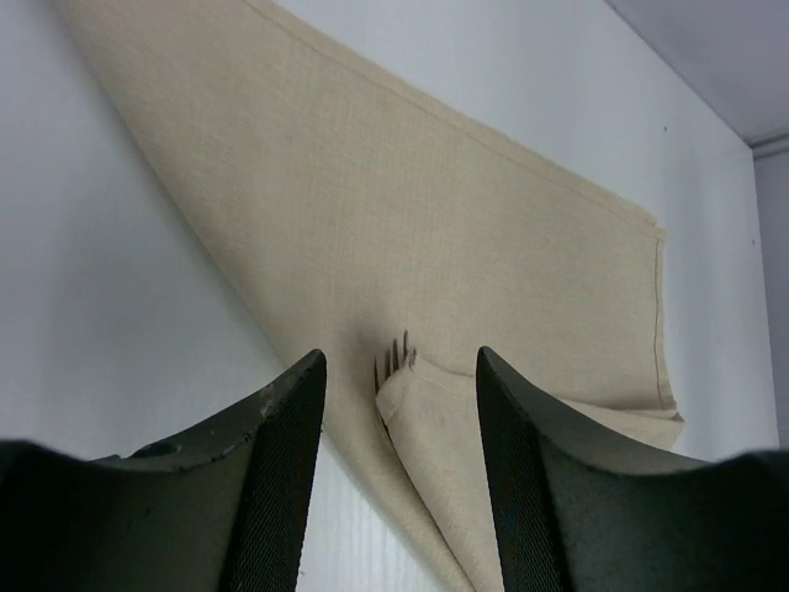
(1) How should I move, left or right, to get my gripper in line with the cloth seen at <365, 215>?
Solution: left
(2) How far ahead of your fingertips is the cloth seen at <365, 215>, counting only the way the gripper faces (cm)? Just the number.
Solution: 9.8
